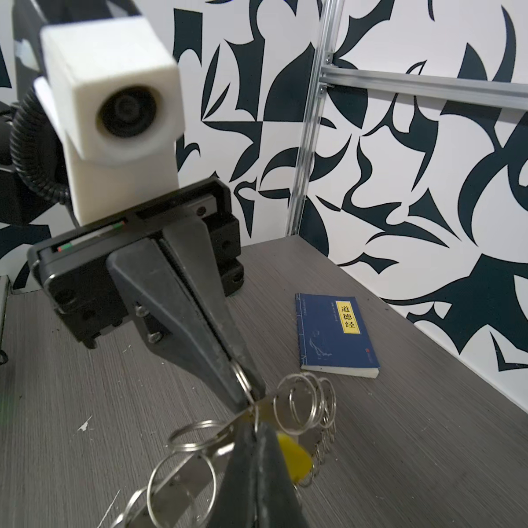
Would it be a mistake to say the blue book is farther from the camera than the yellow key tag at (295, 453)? no
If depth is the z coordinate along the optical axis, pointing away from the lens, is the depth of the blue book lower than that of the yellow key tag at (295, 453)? no
